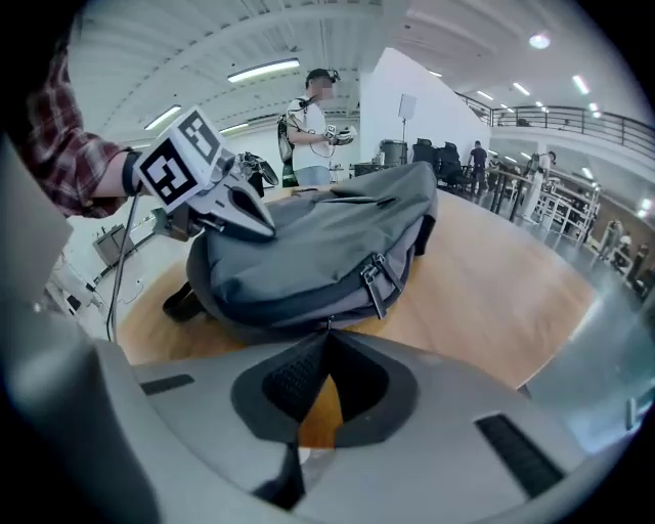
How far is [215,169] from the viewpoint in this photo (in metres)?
0.140

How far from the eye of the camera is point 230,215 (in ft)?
0.551

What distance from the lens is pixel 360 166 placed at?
1654 millimetres

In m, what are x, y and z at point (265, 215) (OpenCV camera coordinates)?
(-0.100, -0.064, 0.224)

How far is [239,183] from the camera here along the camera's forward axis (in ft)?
0.653

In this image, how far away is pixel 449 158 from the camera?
2417 mm

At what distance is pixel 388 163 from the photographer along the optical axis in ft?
9.287

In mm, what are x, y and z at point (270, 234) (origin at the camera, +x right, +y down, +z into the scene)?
(-89, -32, 220)

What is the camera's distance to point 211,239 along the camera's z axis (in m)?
0.171

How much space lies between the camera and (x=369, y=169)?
1648mm

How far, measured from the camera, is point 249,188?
21.5 centimetres
